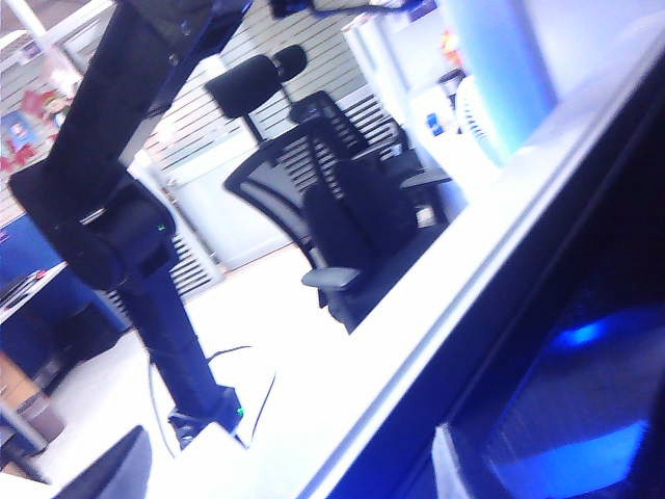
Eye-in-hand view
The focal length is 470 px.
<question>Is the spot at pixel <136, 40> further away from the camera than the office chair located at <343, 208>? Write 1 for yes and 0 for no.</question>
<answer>0</answer>
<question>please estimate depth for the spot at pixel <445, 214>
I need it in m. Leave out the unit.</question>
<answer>1.60</answer>
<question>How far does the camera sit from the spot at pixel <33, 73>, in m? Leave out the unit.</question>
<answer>2.89</answer>
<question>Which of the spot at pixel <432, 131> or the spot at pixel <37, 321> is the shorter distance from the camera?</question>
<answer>spot at pixel <432, 131></answer>
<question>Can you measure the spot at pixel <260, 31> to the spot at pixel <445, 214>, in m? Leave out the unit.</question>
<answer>1.54</answer>
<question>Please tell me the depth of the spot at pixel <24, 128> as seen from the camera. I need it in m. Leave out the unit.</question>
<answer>3.02</answer>
